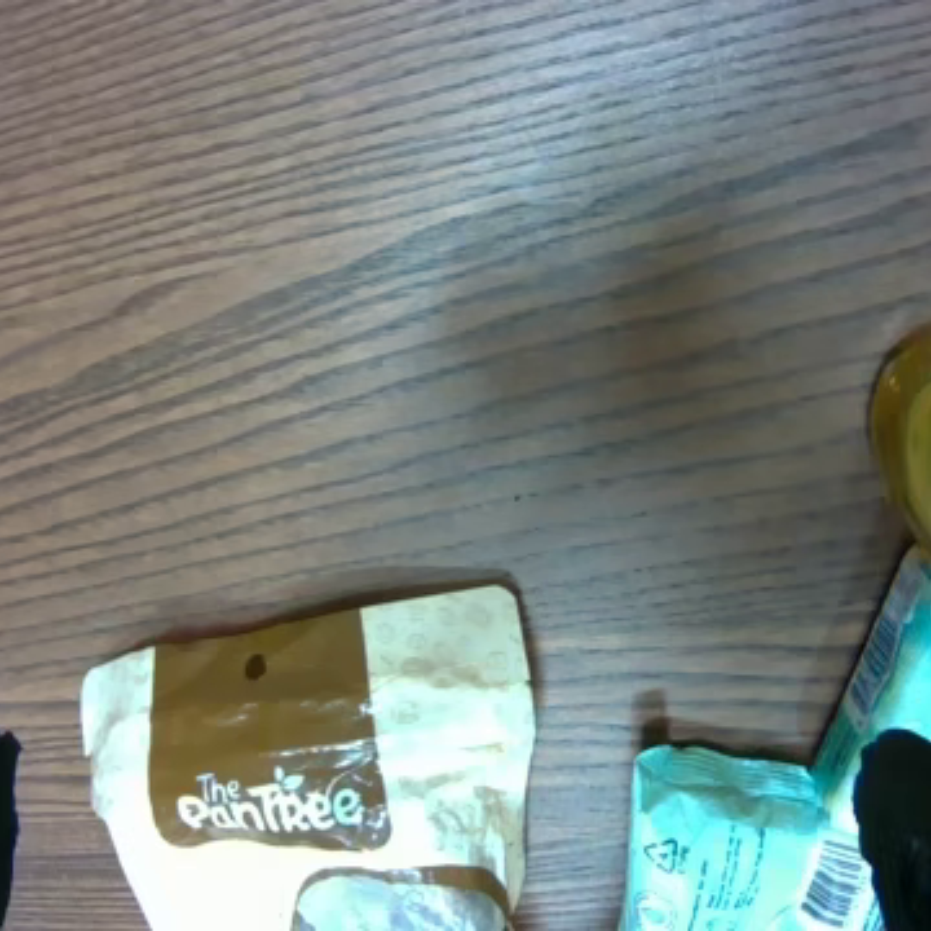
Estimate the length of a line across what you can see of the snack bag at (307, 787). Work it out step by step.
True size ~ 12.9 cm
Opposite edges: (106, 820), (530, 752)
Size in the image = sqrt((530 - 106)**2 + (820 - 752)**2) = 429 px
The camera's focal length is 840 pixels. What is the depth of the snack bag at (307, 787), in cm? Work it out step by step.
Depth = focal length * true size / size in the image = 840 * 12.9 / 429 = 25.3 cm
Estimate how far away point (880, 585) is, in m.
0.219
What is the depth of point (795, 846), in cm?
22.4
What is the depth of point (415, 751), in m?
0.231
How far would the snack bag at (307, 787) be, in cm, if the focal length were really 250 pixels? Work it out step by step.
Depth = focal length * true size / size in the image = 250 * 12.9 / 429 = 7.5 cm
